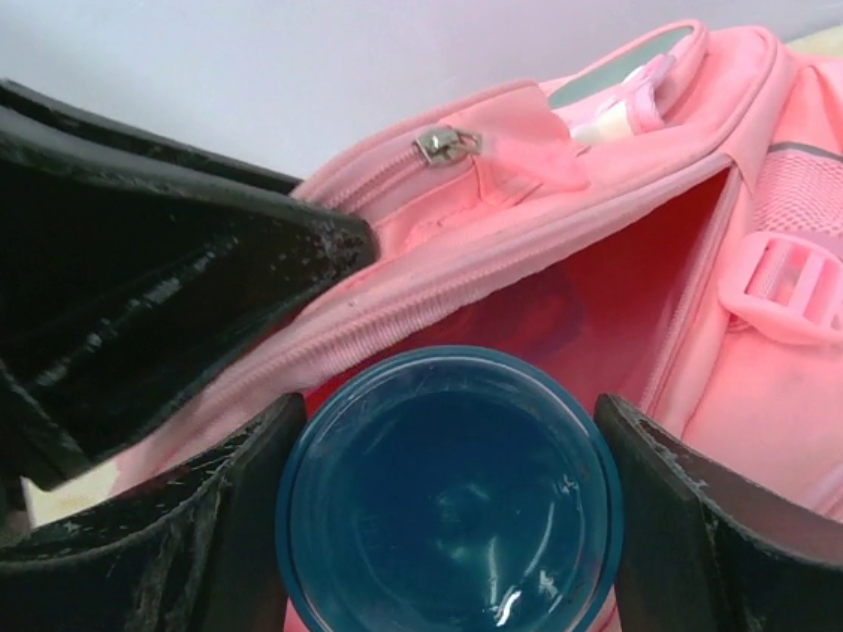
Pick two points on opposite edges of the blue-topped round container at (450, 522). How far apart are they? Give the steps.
True size ~ 6.0 cm
Opposite edges: (278, 510), (621, 510)
Apparent size = 621 - 278 = 343 px
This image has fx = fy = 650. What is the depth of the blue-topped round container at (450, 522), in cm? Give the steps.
Distance from the camera = focal length * true size / apparent size = 650 * 6.0 / 343 = 11.4 cm
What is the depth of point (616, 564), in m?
0.112
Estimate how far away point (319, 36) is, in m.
0.522
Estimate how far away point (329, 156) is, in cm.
62.0
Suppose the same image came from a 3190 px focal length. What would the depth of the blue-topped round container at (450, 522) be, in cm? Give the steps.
Distance from the camera = focal length * true size / apparent size = 3190 * 6.0 / 343 = 55.8 cm
